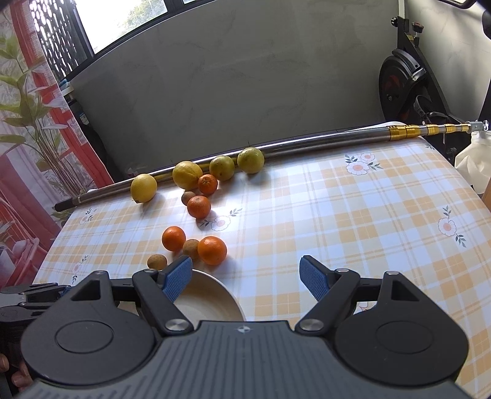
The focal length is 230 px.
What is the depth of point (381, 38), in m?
0.89
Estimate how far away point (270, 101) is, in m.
1.28
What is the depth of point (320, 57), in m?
1.06
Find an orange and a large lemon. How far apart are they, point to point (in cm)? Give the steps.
Orange: pixel (212, 249), depth ≈ 27.5 cm
Large lemon: pixel (186, 173), depth ≈ 40.0 cm
Difference in the image plane ≈ 12.7 cm
Depth difference = 40.0 - 27.5 = 12.5 cm
Distance = √(difference in the image plane² + depth difference²) = √(12.7² + 12.5²) = 17.8 cm
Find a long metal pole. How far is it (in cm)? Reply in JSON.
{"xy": [398, 132], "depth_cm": 35.5}
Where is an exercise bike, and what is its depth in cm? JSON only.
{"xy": [410, 90], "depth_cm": 70.9}
